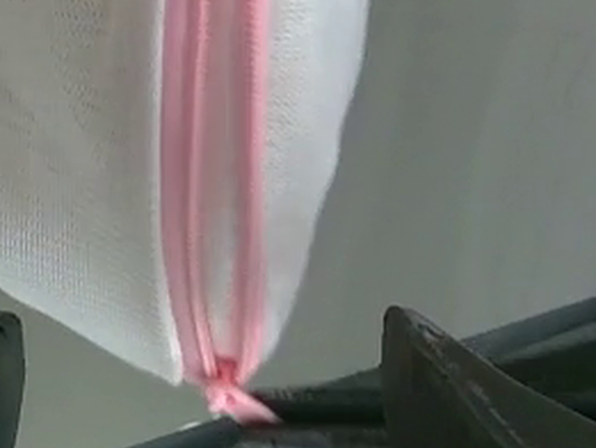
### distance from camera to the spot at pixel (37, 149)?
15.0 cm.

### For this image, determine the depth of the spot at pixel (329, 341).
Its depth is about 44.8 cm.

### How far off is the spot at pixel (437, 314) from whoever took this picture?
Looks like 51.5 cm.

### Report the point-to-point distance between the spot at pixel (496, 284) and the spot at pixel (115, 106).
Looks like 44.2 cm.

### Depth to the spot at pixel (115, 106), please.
14.1 cm, roughly.

